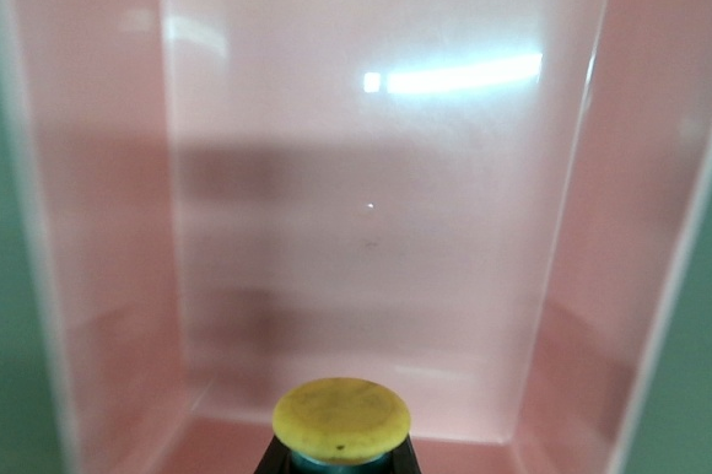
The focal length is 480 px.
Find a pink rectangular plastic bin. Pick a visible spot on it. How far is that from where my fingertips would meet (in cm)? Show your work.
Where the fingertips would meet: at (342, 455), depth ≈ 16.4 cm
Pink rectangular plastic bin: at (432, 193), depth ≈ 25.9 cm
Ahead = object depth - fingertip depth = 25.9 - 16.4 = 9.5 cm
Right of the fingertips ≈ 4.3 cm
Down from the fingertips ≈ -10.8 cm
Total distance = √(ahead² + right² + down²) = √(9.5² + 4.3² + (-10.8)²) = 15.0 cm
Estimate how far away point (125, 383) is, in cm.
24.3
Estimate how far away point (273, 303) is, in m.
0.28
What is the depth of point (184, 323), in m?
0.29
